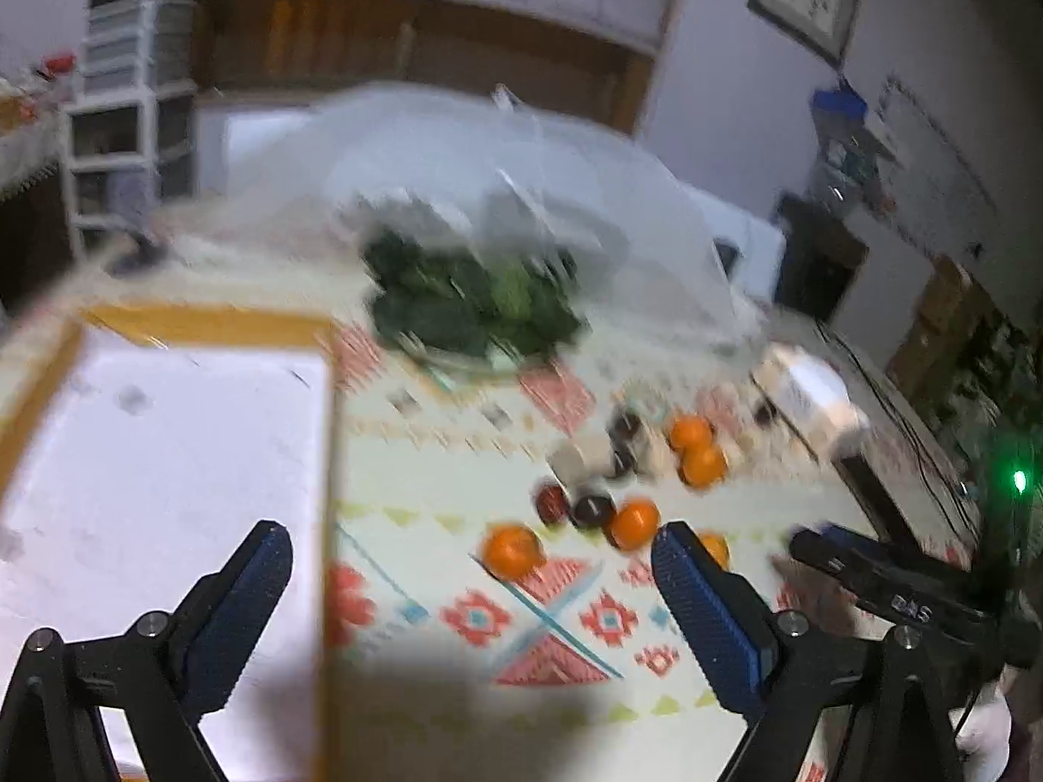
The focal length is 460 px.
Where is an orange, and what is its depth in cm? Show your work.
Pixel: (512, 551)
Endpoints: (486, 568), (532, 531)
Apparent size = √((532 − 486)² + (568 − 531)²) = 59 px
Real size ≈ 3.2 cm
Distance from the camera = focal length × real size ÷ apparent size = 460 × 3.2 ÷ 59 = 24.9 cm
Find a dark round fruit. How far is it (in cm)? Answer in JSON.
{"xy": [591, 510], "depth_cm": 27.2}
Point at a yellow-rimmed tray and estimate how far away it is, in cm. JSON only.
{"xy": [221, 358], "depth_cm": 32.3}
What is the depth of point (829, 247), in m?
1.205
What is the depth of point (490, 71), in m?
1.213
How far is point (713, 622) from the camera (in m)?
0.074
